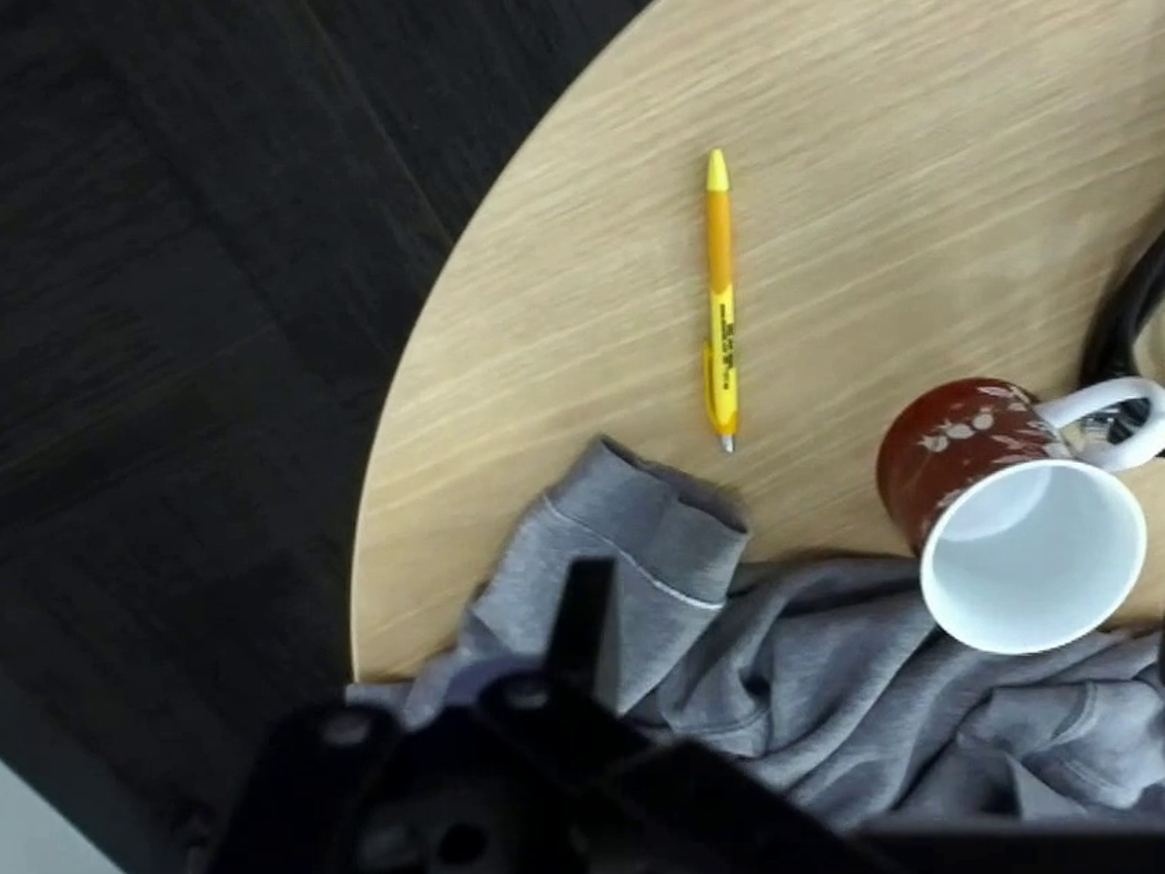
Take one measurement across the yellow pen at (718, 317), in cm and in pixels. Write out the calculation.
Actual size ≈ 13.5 cm
Edges: (712, 152), (723, 447)
Apparent size = √((723 - 712)² + (447 - 152)²) = 295 px
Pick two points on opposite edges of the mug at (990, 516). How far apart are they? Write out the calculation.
Actual size ≈ 10.4 cm
Edges: (891, 517), (1143, 515)
Apparent size = √((1143 - 891)² + (517 - 515)²) = 252 px
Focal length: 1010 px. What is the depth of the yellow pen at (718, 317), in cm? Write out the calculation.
Depth = focal length × actual size / apparent size = 1010 × 13.5 / 295 = 46.2 cm
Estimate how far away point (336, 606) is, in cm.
131.7
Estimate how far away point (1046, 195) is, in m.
0.446
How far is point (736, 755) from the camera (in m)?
0.509
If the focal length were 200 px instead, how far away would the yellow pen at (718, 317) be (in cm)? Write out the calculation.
Depth = focal length × actual size / apparent size = 200 × 13.5 / 295 = 9.2 cm
